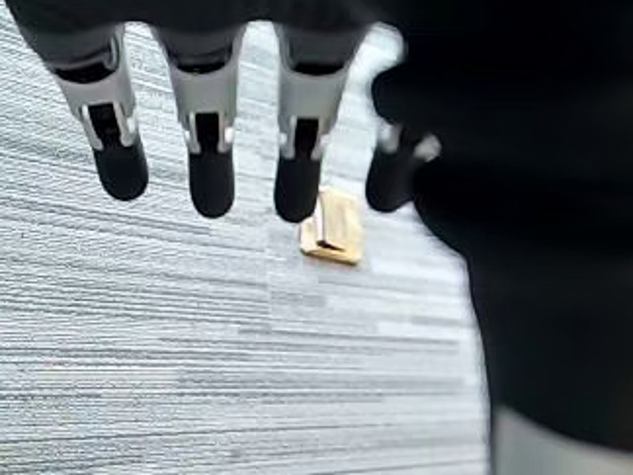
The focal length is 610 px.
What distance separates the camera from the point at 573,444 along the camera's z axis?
6.1 cm

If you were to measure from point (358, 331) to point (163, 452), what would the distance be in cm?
34.3

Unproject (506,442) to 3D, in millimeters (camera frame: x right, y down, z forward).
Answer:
(22, 23, 68)

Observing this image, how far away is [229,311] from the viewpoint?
781 millimetres

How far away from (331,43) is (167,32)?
3.1 centimetres

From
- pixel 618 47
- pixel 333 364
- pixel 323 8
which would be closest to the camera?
pixel 618 47

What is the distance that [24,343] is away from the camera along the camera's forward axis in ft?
2.057

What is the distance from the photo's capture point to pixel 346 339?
885mm

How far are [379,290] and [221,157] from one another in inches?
30.73

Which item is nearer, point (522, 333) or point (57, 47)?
point (522, 333)

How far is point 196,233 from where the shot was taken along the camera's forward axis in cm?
78.1

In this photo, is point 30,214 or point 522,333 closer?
point 522,333

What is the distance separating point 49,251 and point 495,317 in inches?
26.75

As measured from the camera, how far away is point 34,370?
2.050ft

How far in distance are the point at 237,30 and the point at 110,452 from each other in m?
0.649

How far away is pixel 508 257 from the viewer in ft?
0.198

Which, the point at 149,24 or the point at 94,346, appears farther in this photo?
the point at 94,346

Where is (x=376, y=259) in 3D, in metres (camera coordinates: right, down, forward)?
(0.091, 0.035, 0.960)

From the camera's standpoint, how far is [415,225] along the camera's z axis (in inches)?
40.61

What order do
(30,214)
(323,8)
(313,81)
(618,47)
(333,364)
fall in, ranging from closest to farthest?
1. (618,47)
2. (323,8)
3. (313,81)
4. (30,214)
5. (333,364)

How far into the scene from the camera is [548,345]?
0.060 metres

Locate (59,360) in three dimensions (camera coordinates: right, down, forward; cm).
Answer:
(-27.8, 13.3, 64.2)

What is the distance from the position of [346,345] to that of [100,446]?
375 mm
